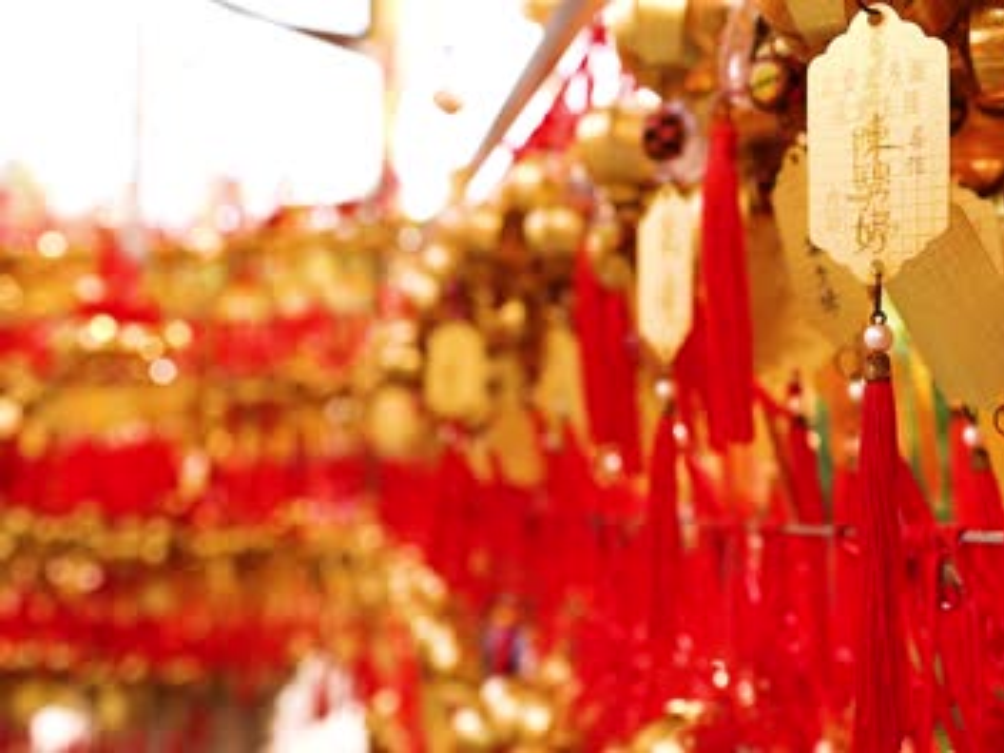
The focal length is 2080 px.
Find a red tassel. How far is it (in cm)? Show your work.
Pixel: (725, 292)
Edges: (720, 115), (731, 443)
Size in the image = sqrt((731 - 720)^2 + (443 - 115)^2) = 328 px
Physical size: about 11.5 cm
Distance = focal length * physical size / size in the image = 2080 * 11.5 / 328 = 72.9 cm
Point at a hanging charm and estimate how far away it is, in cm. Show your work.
Pixel: (814, 260)
Edges: (785, 155), (842, 346)
Size in the image = sqrt((842 - 785)^2 + (346 - 155)^2) = 199 px
Physical size: about 6.6 cm
Distance = focal length * physical size / size in the image = 2080 * 6.6 / 199 = 69.0 cm
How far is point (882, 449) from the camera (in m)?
0.588
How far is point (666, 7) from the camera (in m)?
0.748
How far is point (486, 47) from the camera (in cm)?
107.7
